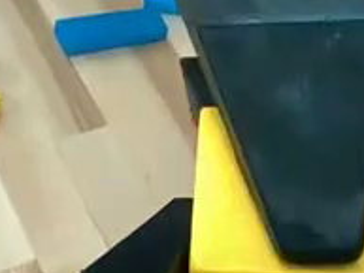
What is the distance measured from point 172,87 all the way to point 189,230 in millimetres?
421

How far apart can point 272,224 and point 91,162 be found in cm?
36.8

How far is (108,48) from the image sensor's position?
0.513 metres

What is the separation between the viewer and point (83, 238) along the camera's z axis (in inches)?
15.92

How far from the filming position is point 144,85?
50.0cm

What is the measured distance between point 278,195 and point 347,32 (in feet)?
0.086

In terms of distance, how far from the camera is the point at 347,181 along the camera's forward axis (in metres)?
0.081

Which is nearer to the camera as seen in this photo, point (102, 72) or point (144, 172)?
point (144, 172)

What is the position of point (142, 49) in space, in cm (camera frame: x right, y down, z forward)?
(-3.3, -7.4, 52.5)

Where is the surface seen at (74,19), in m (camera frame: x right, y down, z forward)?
(-0.087, -0.096, 0.504)

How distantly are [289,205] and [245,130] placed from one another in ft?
0.040

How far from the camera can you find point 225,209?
8.8cm

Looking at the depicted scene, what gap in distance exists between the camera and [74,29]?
0.499m

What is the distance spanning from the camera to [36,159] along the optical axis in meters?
0.431

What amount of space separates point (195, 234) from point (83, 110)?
0.392 metres

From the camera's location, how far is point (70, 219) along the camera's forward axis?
0.411 meters

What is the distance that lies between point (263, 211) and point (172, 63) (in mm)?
446

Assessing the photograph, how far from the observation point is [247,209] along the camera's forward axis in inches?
3.47

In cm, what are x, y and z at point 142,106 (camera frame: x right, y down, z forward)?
(-3.0, -2.4, 48.6)
